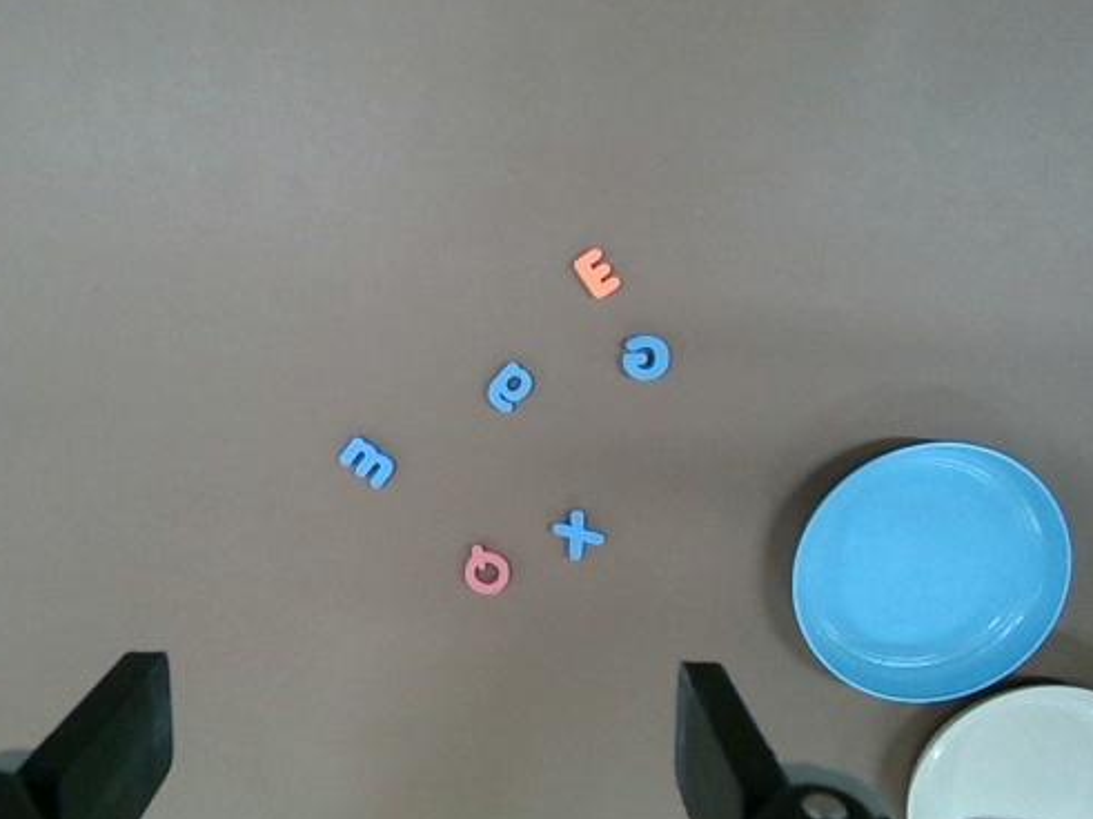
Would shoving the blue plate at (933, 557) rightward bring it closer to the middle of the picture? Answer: no
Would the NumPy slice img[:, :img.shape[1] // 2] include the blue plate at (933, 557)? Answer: no
